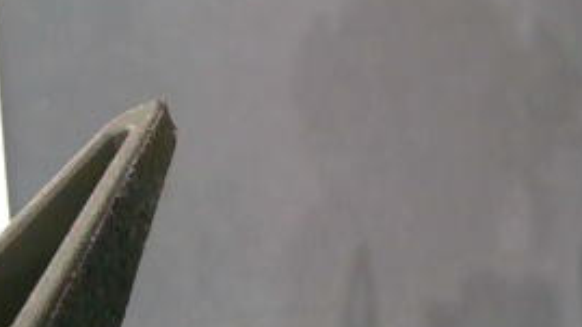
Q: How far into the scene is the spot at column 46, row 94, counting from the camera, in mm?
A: 397 millimetres
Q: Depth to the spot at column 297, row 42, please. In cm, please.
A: 36.3 centimetres
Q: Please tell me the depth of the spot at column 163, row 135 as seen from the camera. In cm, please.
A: 12.3 centimetres
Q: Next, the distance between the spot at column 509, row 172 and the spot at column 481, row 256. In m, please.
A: 0.043 metres
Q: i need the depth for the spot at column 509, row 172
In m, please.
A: 0.326 metres
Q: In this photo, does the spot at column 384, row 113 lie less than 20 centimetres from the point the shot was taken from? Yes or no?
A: No
